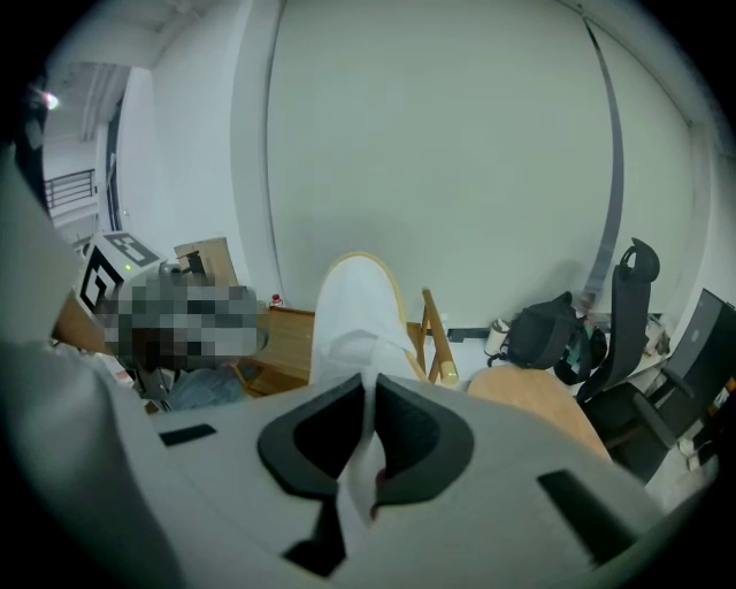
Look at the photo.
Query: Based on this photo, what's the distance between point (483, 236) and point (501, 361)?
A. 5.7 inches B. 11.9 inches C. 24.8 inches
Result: C
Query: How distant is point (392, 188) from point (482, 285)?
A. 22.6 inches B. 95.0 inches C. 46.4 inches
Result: A
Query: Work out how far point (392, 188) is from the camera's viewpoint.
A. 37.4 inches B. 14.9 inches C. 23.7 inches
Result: C
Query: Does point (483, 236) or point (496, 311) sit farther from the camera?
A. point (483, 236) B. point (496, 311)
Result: B
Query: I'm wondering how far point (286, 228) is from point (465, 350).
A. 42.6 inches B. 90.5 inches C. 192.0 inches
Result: A
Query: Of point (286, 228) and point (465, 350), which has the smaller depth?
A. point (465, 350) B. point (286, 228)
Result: B
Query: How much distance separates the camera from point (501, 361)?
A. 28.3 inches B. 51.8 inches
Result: A
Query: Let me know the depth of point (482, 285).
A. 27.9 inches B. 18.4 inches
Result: A
